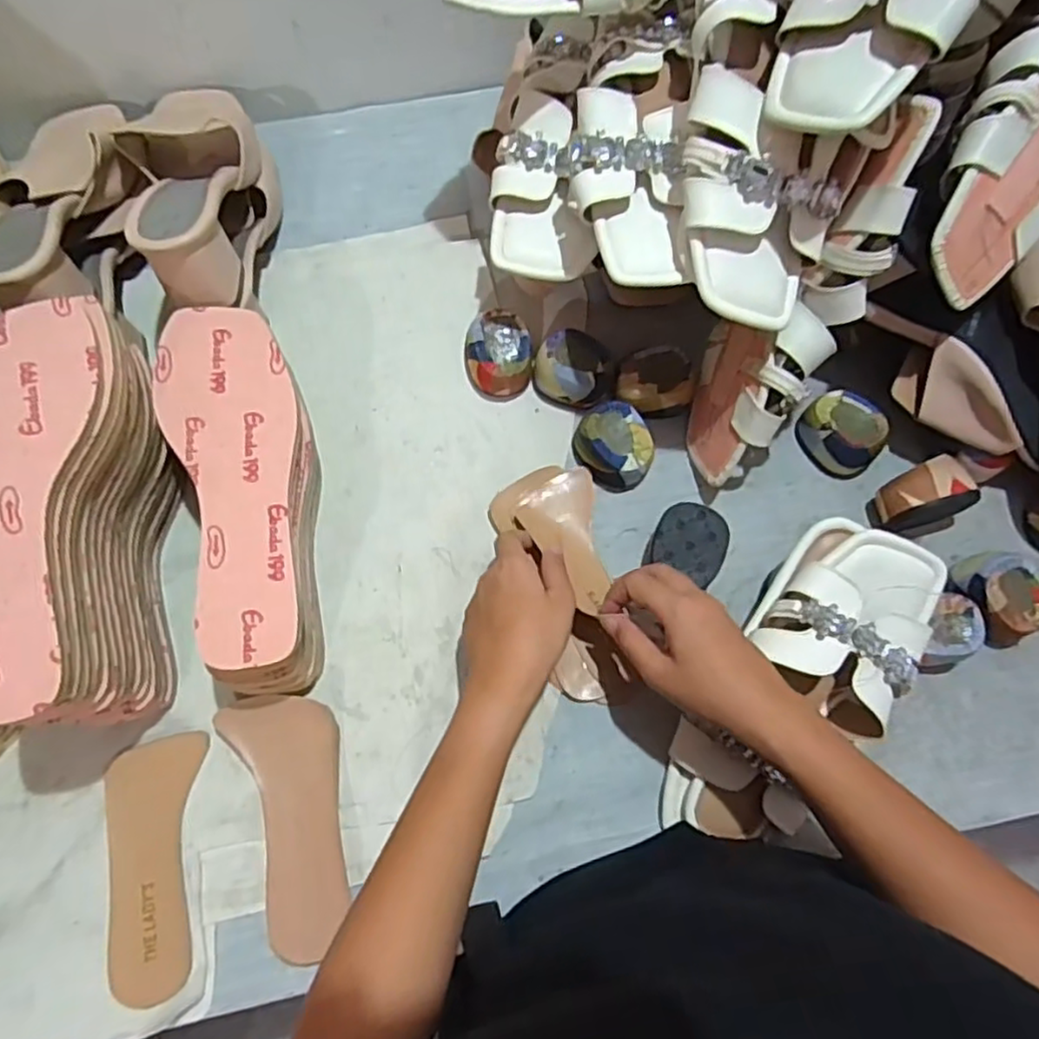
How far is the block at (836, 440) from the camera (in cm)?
52.3
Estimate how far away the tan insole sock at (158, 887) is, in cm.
44.5
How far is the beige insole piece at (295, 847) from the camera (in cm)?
44.7
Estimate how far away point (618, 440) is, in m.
0.50
